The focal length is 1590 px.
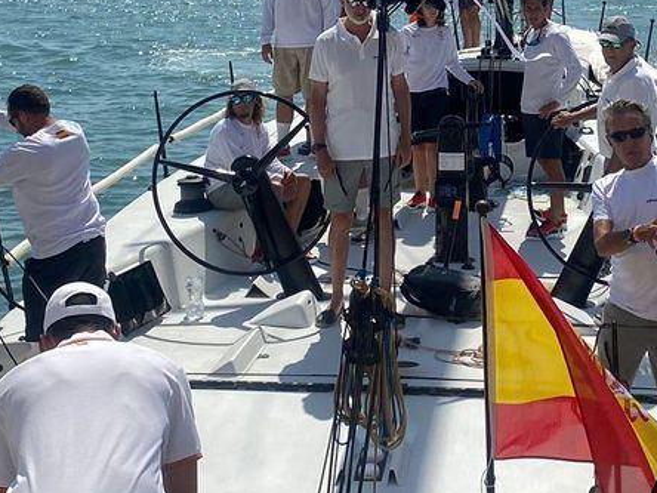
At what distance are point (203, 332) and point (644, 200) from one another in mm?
2833

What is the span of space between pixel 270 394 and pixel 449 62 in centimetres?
366

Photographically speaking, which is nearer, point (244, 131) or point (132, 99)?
point (244, 131)

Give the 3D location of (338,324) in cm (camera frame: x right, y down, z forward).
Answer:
(5, 39, 796)

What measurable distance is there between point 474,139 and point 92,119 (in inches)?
615

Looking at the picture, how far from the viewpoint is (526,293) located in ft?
18.7

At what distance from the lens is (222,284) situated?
926 centimetres

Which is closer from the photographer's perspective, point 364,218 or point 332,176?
point 332,176

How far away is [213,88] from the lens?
90.0 feet

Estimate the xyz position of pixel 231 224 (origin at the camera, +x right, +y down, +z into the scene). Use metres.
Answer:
(-0.61, -0.14, 10.05)

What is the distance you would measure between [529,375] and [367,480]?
81 cm

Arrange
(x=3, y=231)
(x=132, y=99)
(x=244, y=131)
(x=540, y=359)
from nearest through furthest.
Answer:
(x=540, y=359) < (x=244, y=131) < (x=3, y=231) < (x=132, y=99)

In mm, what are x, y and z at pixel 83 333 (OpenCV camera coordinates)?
(-668, 239, 4362)

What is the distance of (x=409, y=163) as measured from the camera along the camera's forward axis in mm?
10756

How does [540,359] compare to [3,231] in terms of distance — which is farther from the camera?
[3,231]

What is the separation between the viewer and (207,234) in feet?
32.2

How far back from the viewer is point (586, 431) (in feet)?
18.2

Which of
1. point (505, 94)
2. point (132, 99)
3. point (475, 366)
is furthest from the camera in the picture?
point (132, 99)

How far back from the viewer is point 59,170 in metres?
7.54

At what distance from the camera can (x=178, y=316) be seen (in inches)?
335

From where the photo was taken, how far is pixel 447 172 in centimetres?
993

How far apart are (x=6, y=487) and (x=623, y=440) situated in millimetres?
2231

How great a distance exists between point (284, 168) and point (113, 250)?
4.06ft
